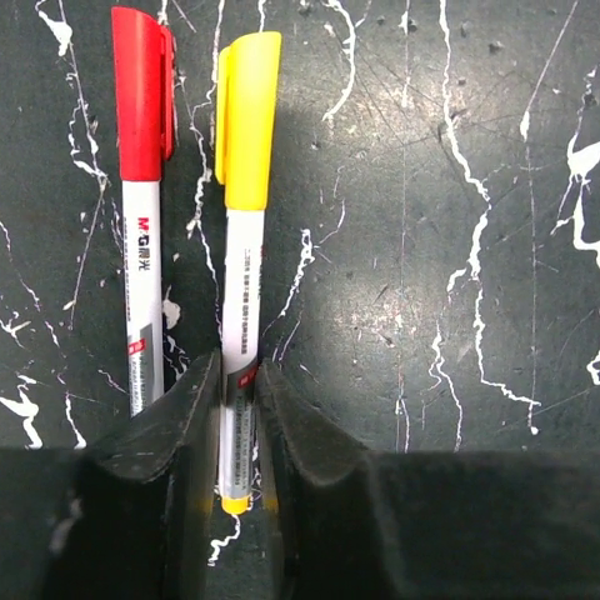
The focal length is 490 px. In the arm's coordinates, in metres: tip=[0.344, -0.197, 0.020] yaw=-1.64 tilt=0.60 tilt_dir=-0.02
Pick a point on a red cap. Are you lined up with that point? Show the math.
Red cap: pixel (141, 40)
Going straight down, the gripper lands at: (236, 365)
Error right in the image ≈ -0.022 m
Error up in the image ≈ 0.089 m
Image right, in the arm's axes = (cos(yaw), sin(yaw)) = (cos(-1.64), sin(-1.64)) = (-0.069, -0.998)
Image up, in the arm's axes = (-sin(yaw), cos(yaw)) = (0.998, -0.069)
Move = error right × image right + error up × image up = -0.022 × (-0.069, -0.998) + 0.089 × (0.998, -0.069) = (0.090, 0.016) m
New position = tip + move = (0.344, -0.197) + (0.090, 0.016) = (0.434, -0.181) m
Length of the move = √(0.090² + 0.016²) = 0.091 m
Lined up (within 0.02 m)? 0.091 ≥ 0.02, so no
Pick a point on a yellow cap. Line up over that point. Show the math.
Yellow cap: pixel (249, 61)
Going straight down, the gripper lands at: (236, 365)
Error right in the image ≈ 0.004 m
Error up in the image ≈ 0.081 m
Image right, in the arm's axes = (cos(yaw), sin(yaw)) = (cos(-1.64), sin(-1.64)) = (-0.069, -0.998)
Image up, in the arm's axes = (-sin(yaw), cos(yaw)) = (0.998, -0.069)
Move = error right × image right + error up × image up = 0.004 × (-0.069, -0.998) + 0.081 × (0.998, -0.069) = (0.081, -0.010) m
New position = tip + move = (0.344, -0.197) + (0.081, -0.010) = (0.425, -0.207) m
Length of the move = √(0.081² + (-0.010)²) = 0.082 m
Lined up to begin with (within 0.02 m)? 0.082 ≥ 0.02, so no
